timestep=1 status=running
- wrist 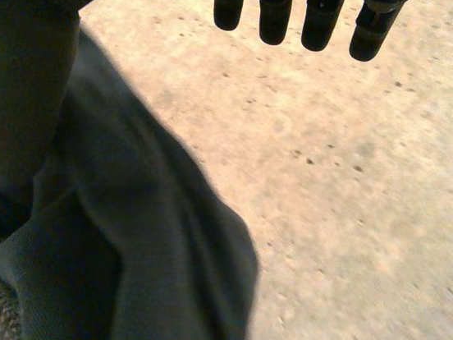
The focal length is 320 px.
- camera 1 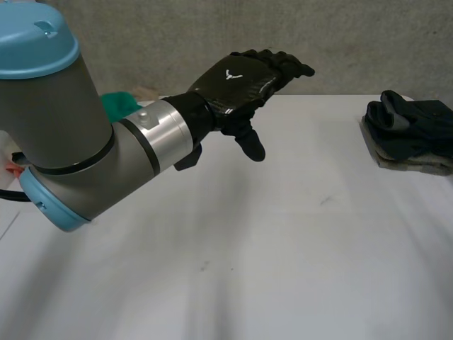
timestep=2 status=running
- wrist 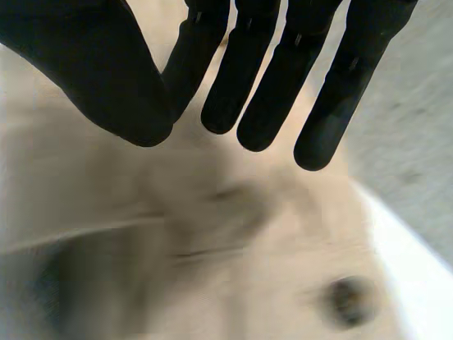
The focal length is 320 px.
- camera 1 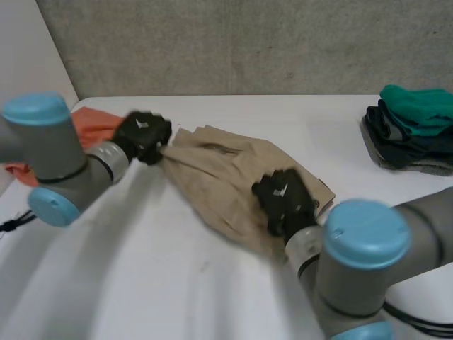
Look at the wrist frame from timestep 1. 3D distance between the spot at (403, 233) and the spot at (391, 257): 1.6 in.
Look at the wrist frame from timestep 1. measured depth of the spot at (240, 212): 20.3 in.
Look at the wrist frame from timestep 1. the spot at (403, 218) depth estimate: 19.8 in.
